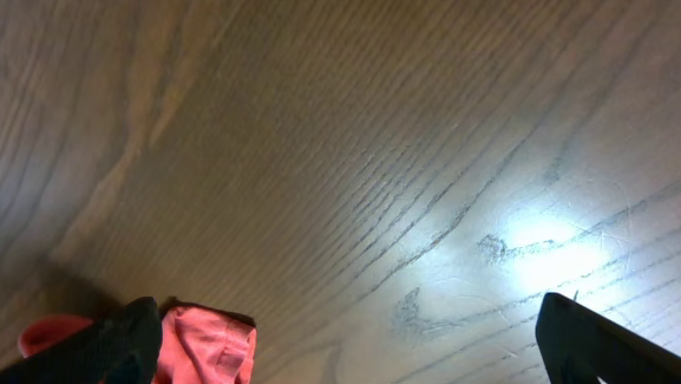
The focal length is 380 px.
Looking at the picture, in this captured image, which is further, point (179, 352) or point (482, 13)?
point (179, 352)

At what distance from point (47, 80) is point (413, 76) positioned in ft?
0.724

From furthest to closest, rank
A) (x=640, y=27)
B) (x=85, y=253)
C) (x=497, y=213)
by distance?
(x=85, y=253) > (x=497, y=213) > (x=640, y=27)

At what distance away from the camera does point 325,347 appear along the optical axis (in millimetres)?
274

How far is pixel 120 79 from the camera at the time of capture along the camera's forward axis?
0.223m

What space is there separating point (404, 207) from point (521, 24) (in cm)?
10.7

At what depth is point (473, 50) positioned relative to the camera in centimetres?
17.8

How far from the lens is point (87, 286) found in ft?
0.988

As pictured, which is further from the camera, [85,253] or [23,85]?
[85,253]

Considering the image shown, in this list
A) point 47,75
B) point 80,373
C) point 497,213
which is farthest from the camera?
point 47,75

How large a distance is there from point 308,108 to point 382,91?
0.135 ft

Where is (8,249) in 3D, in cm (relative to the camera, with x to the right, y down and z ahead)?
(-26.1, 4.6, 30.4)

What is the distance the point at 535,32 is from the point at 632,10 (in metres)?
0.038

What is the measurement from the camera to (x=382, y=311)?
251mm

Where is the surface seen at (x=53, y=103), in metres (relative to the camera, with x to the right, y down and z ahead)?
(-0.180, -0.056, 0.240)

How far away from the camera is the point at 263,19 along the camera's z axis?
0.192 m

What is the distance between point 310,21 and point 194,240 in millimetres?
161

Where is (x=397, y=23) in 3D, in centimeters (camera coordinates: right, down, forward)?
(2.7, -8.0, 18.0)

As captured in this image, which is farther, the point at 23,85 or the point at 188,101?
the point at 23,85

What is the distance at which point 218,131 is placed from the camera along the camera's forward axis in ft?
0.732

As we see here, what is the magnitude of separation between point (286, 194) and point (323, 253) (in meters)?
0.045

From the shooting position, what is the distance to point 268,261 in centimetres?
25.3

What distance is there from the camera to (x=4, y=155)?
0.266m
